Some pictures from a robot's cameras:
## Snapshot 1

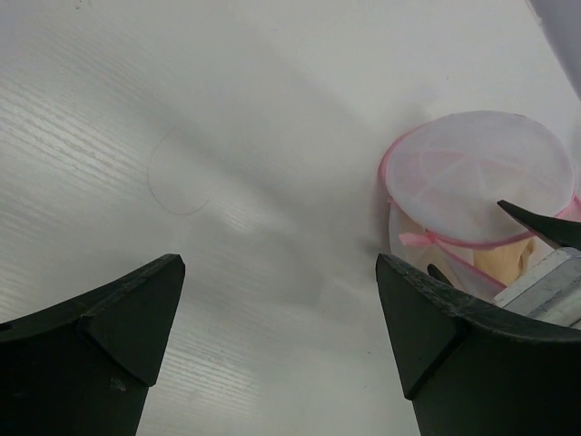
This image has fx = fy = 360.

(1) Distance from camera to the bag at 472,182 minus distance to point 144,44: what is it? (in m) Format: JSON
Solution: {"answer_m": 0.056}
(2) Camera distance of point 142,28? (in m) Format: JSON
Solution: {"answer_m": 0.234}
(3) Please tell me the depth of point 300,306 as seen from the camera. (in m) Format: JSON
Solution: {"answer_m": 0.310}
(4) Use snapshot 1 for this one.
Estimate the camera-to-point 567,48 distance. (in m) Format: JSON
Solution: {"answer_m": 0.554}
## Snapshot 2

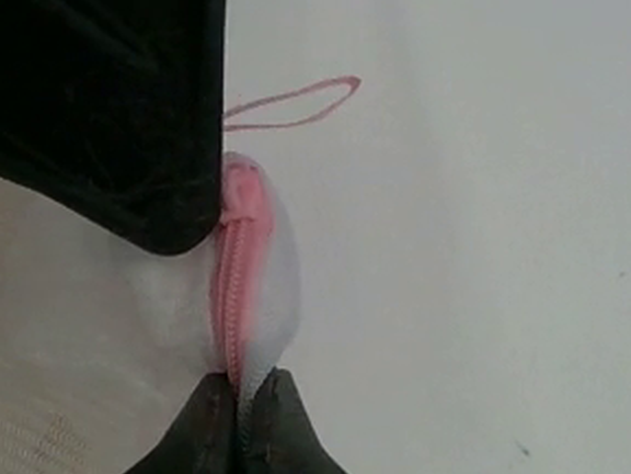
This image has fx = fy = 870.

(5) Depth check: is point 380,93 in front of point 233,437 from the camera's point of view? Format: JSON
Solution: {"answer": false}
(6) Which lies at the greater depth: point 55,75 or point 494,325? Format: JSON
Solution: {"answer": "point 494,325"}
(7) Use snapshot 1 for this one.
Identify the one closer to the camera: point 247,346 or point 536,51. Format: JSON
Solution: {"answer": "point 247,346"}
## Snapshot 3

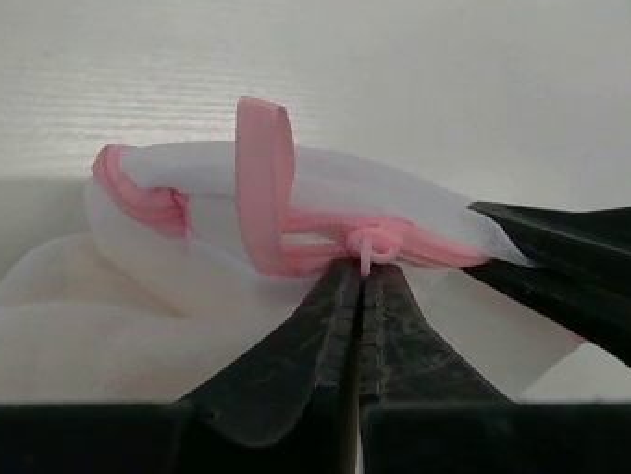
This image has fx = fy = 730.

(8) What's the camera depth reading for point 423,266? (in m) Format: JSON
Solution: {"answer_m": 0.150}
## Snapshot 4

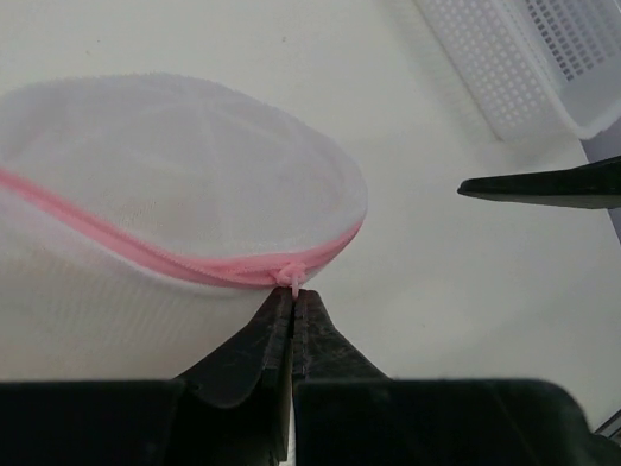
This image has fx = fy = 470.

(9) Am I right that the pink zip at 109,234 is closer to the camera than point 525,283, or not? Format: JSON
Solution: {"answer": true}
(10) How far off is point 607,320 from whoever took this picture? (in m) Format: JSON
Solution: {"answer_m": 0.598}
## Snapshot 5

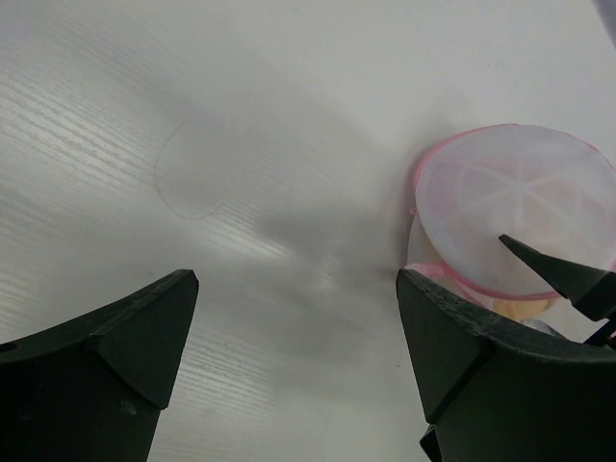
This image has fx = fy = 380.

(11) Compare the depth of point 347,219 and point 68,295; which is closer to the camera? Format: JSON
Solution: {"answer": "point 68,295"}
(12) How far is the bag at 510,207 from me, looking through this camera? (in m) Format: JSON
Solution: {"answer_m": 0.284}
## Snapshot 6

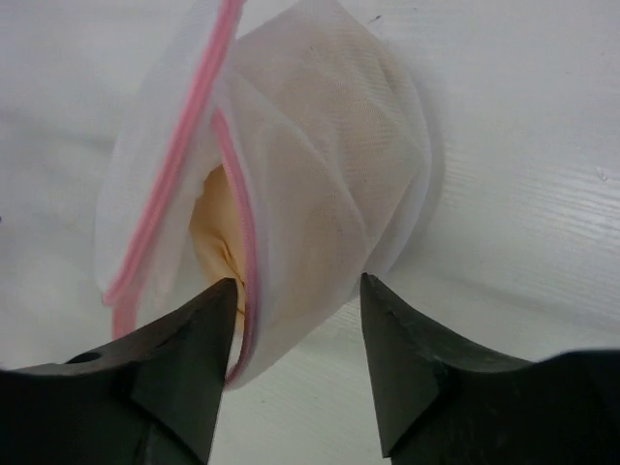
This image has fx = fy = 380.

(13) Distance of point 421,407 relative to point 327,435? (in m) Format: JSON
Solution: {"answer_m": 0.223}
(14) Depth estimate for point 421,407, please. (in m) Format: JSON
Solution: {"answer_m": 0.070}
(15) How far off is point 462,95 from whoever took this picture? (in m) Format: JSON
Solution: {"answer_m": 0.214}
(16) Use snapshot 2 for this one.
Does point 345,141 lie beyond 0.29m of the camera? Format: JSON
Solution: {"answer": true}
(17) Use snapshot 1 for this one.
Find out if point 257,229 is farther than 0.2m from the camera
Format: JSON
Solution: {"answer": true}
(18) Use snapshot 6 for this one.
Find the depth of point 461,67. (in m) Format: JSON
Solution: {"answer_m": 0.213}
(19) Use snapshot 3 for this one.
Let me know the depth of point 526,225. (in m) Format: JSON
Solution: {"answer_m": 0.157}
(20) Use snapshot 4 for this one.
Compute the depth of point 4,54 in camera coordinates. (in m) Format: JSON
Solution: {"answer_m": 0.330}
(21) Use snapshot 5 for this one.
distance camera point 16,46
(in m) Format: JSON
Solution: {"answer_m": 0.191}
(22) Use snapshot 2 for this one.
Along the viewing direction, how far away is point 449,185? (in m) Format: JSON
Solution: {"answer_m": 0.383}
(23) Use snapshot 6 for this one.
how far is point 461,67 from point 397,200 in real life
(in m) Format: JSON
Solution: {"answer_m": 0.083}
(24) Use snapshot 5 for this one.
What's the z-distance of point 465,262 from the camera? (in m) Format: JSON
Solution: {"answer_m": 0.276}
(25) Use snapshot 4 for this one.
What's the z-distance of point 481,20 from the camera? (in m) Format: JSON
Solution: {"answer_m": 0.504}
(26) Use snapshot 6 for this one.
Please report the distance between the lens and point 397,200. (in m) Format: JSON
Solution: {"answer_m": 0.214}
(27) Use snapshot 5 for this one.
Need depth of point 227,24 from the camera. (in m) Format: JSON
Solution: {"answer_m": 0.245}
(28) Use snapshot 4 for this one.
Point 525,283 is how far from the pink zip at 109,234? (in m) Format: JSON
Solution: {"answer_m": 0.457}
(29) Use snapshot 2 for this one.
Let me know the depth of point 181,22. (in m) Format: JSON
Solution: {"answer_m": 0.118}
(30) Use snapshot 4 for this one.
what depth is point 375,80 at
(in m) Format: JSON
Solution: {"answer_m": 0.505}
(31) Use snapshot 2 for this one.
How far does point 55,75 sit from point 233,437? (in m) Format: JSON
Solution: {"answer_m": 0.053}
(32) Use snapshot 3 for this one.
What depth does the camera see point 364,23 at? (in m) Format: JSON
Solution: {"answer_m": 0.360}
